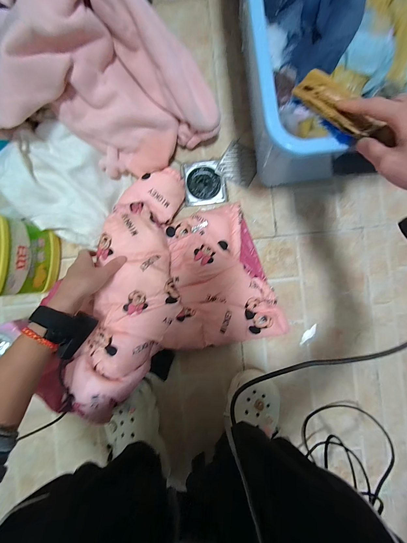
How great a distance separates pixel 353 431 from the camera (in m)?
0.538

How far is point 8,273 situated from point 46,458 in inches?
18.43

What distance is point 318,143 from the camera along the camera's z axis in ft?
0.999

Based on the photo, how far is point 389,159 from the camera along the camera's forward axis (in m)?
0.235

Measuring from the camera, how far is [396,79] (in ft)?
1.386

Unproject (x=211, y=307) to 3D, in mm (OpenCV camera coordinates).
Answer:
(16, 72, 464)

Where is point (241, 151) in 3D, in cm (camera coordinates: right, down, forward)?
(9.1, -28.3, 55.3)

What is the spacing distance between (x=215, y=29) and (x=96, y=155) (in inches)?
16.84

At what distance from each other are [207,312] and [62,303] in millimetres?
248

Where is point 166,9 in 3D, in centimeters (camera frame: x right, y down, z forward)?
(-8.7, -62.1, 55.3)

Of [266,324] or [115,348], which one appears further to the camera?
[266,324]

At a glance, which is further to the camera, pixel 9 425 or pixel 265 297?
pixel 265 297

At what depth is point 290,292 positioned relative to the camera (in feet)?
1.777

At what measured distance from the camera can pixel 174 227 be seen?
1.630 ft

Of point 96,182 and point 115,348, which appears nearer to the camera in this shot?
point 115,348

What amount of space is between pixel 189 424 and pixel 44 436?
0.346 metres

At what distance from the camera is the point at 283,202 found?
0.545 metres

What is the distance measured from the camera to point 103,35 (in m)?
0.412

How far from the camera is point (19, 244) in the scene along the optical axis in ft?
1.369

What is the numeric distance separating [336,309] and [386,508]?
47.2 cm

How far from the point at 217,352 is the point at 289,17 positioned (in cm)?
67.0
